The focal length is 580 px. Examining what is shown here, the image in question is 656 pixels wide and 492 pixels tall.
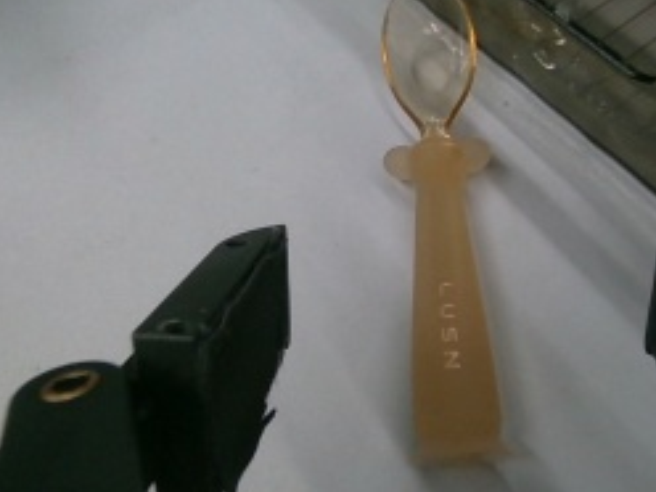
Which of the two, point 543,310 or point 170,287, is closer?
point 543,310

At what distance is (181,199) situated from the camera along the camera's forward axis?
16.6 cm

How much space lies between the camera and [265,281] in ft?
0.28

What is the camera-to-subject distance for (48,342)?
155mm

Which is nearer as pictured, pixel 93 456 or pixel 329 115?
pixel 93 456

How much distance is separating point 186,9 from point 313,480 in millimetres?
158

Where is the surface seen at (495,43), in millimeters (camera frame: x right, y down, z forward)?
(48, -58, 157)

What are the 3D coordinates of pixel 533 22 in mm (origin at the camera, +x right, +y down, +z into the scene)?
(51, -56, 136)

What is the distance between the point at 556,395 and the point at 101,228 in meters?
0.13

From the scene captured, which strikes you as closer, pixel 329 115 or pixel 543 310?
pixel 543 310

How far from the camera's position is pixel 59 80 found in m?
0.20

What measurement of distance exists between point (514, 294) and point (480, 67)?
72mm

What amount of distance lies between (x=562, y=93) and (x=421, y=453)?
0.10 meters

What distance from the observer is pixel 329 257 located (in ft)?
0.49

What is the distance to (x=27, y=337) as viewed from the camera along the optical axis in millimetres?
157

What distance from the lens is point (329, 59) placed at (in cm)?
17.8

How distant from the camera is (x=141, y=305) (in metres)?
0.15

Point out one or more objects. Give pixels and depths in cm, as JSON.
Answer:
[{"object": "small translucent amber spoon", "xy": [451, 289], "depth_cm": 12.5}]
